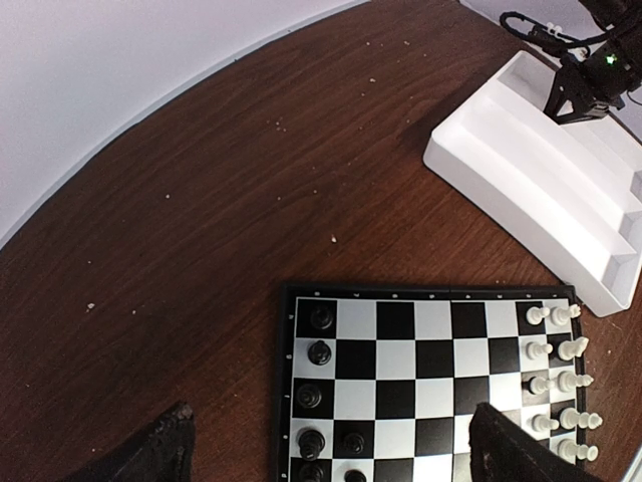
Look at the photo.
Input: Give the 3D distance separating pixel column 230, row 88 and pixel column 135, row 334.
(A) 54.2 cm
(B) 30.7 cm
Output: (B)
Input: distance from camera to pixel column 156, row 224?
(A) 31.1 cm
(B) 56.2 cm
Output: (A)
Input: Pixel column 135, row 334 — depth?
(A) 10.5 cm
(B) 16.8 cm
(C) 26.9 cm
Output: (C)
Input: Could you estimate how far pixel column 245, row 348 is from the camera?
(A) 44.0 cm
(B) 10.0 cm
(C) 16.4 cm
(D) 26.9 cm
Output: (D)
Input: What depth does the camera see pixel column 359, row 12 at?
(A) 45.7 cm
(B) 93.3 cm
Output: (A)
